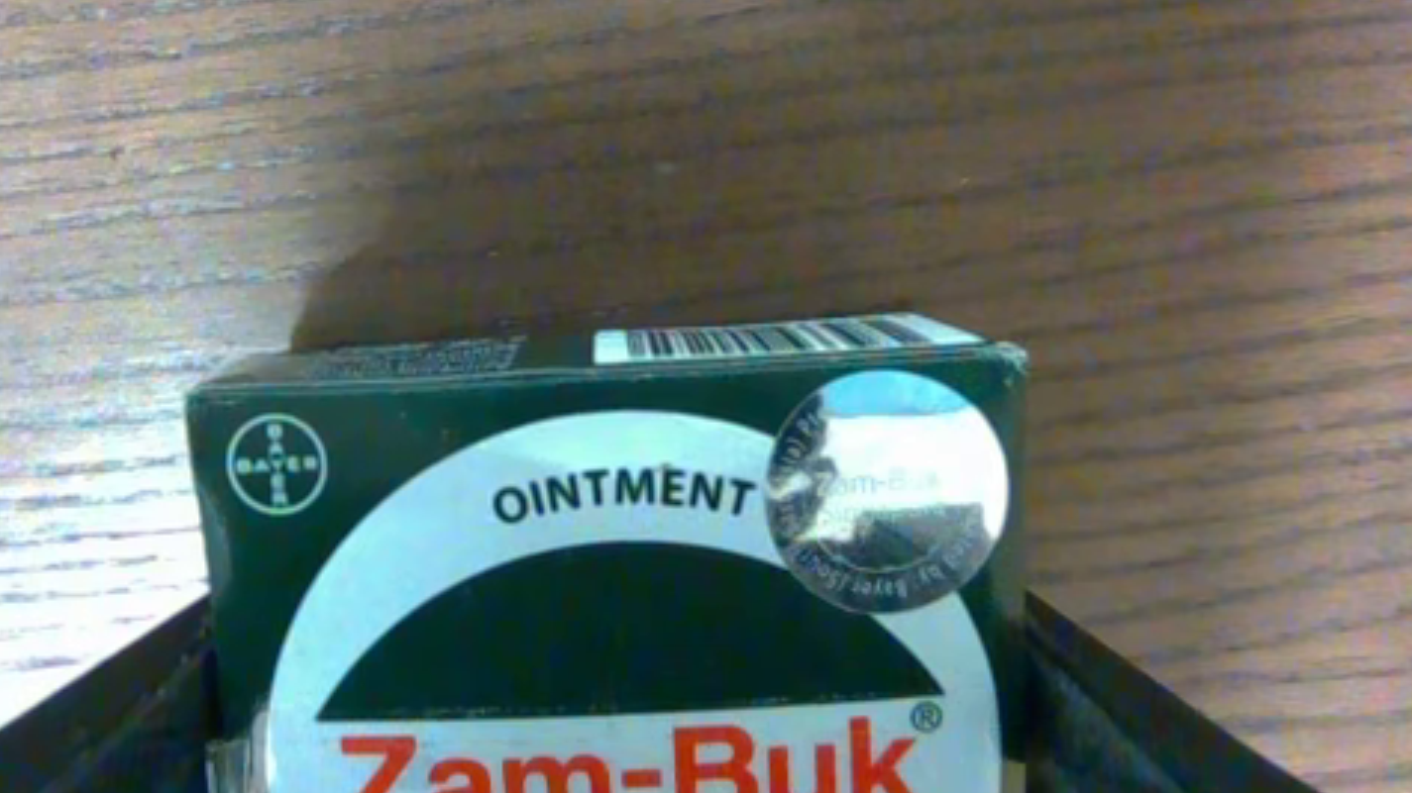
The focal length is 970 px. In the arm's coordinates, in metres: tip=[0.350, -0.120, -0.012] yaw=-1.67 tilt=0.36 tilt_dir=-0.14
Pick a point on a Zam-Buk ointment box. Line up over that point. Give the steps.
Zam-Buk ointment box: pixel (598, 506)
Going straight down, the gripper lands at: (616, 649)
Gap right in the picture ≈ -0.001 m
Gap up in the picture ≈ 0.021 m
Picture right, in the arm's axes = (cos(yaw), sin(yaw)) = (cos(-1.67), sin(-1.67)) = (-0.099, -0.995)
Picture up, in the arm's axes = (-sin(yaw), cos(yaw)) = (0.995, -0.099)
Move = gap right · picture right + gap up · picture up = -0.001 · (-0.099, -0.995) + 0.021 · (0.995, -0.099) = (0.021, -0.001) m
Goal = tip + move = (0.350, -0.120) + (0.021, -0.001) = (0.371, -0.121) m
Length of the move = √(0.021² + (-0.001)²) = 0.021 m
Already lined up (within 0.02 m)? 0.021 ≥ 0.02, so no
